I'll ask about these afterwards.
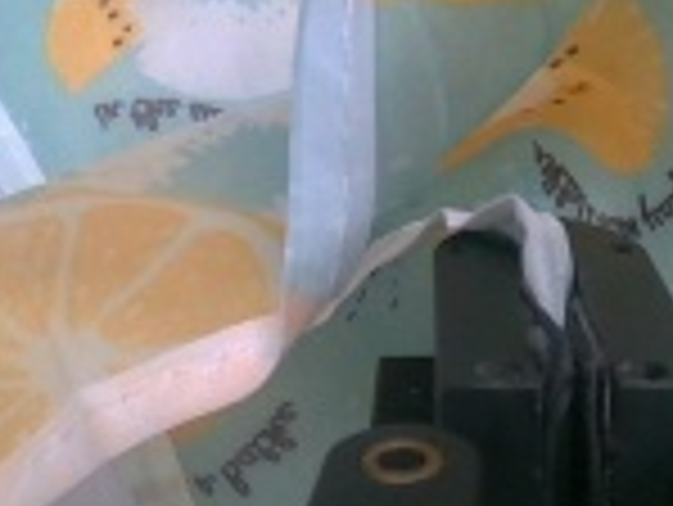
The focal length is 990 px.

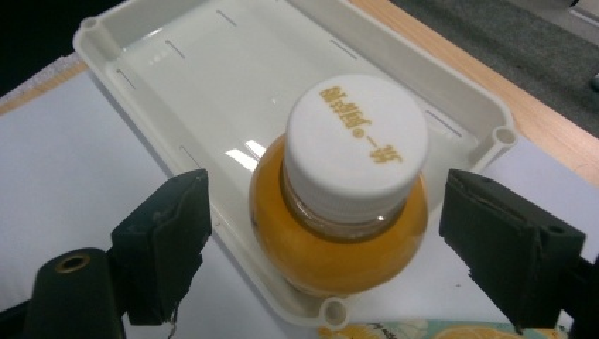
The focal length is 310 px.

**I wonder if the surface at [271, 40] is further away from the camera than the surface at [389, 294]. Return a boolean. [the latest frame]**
true

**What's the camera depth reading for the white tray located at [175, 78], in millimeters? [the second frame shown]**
287 mm

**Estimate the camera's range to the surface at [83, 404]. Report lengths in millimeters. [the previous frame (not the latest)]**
98 mm

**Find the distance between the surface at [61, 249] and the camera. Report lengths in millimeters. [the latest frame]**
224 mm

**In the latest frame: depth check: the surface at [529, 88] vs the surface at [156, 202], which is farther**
the surface at [529, 88]

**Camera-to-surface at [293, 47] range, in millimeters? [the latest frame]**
298 mm

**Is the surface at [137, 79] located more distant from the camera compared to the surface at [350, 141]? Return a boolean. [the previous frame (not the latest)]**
true

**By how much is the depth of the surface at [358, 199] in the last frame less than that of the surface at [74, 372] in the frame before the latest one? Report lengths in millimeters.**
20 mm

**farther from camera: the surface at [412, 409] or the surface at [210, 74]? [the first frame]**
the surface at [210, 74]

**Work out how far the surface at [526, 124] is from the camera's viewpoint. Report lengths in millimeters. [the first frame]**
140 mm

